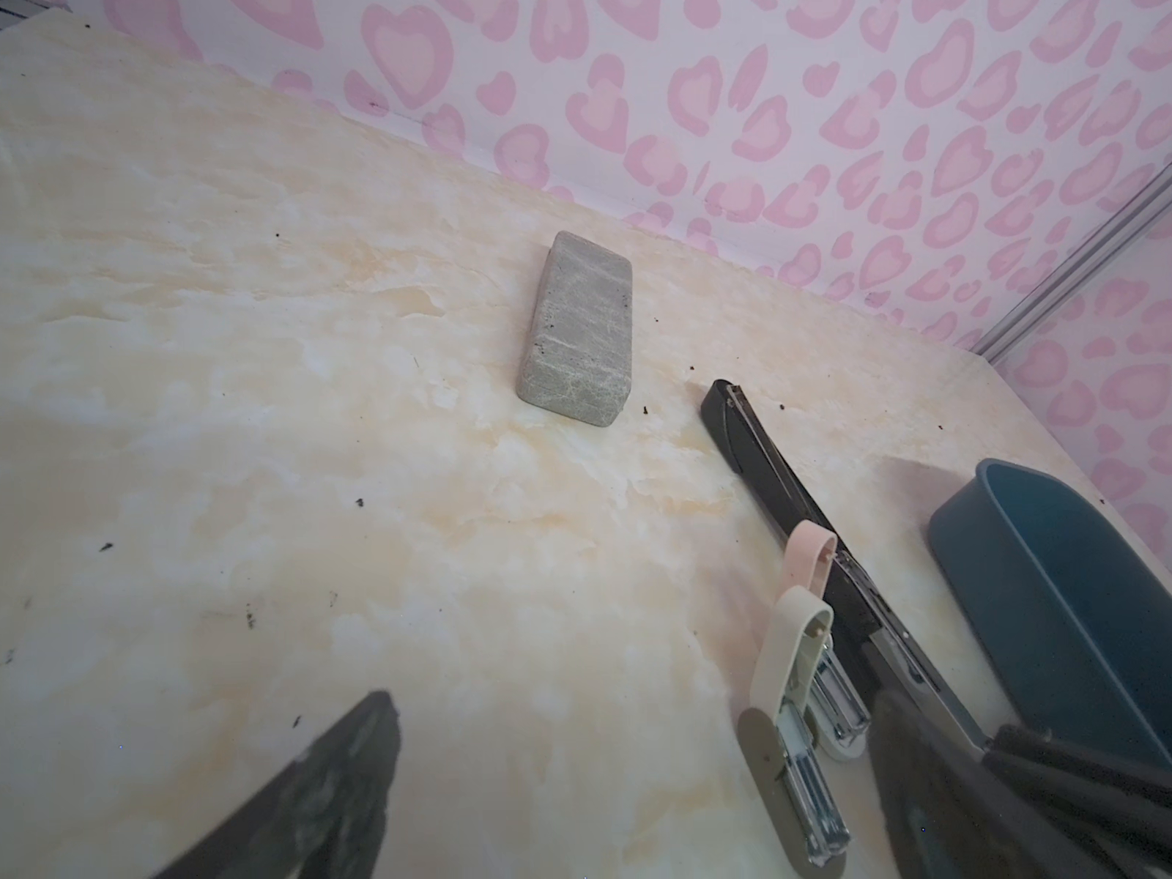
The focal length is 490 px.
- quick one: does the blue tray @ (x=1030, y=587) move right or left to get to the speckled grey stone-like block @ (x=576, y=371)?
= left
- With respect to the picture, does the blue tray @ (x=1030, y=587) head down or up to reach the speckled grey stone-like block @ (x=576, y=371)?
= up
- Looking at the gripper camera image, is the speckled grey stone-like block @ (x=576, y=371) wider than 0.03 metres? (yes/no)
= Yes.
